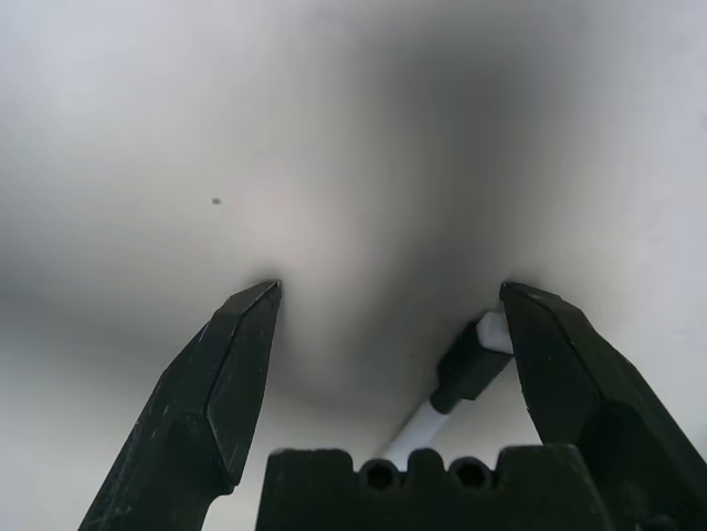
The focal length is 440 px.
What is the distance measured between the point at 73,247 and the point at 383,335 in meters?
0.093

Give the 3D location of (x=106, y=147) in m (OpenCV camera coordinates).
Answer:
(-0.060, -0.028, 0.105)

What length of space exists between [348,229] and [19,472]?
178 mm

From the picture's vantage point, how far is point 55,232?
11.8 centimetres

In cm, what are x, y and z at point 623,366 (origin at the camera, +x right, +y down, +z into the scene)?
(5.1, 2.0, 8.1)

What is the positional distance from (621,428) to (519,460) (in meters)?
0.025

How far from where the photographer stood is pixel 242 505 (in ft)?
0.594

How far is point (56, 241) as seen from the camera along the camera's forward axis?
4.71 inches

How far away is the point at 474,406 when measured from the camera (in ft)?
0.479

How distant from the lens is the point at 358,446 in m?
0.163

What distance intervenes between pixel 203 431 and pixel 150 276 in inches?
2.56

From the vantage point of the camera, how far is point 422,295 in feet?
0.413

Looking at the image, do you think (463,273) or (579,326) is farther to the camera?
(463,273)

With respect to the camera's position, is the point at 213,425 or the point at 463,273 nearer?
the point at 213,425

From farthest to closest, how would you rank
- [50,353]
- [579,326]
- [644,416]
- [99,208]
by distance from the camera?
[50,353], [99,208], [579,326], [644,416]

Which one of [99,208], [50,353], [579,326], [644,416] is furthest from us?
[50,353]

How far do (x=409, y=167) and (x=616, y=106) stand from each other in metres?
0.049

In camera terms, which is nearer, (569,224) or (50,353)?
(569,224)

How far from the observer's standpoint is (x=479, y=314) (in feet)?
0.421

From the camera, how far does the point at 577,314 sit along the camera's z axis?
0.096 metres

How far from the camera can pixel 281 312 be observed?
0.130m

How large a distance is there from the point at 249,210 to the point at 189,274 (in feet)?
0.093

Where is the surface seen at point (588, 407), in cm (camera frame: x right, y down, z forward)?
(4.3, 2.7, 7.9)
